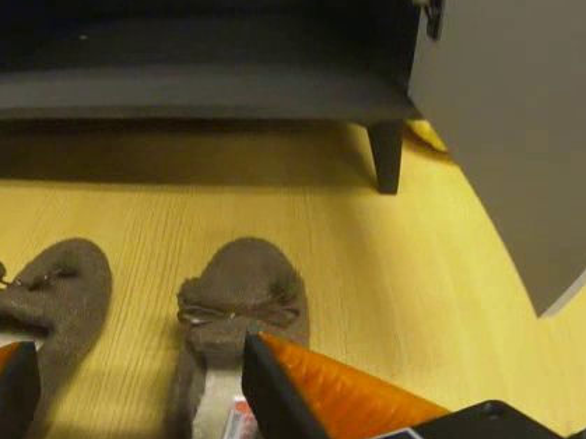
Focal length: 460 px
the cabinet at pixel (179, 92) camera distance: 35cm
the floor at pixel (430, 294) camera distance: 37cm
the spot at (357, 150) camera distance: 51cm
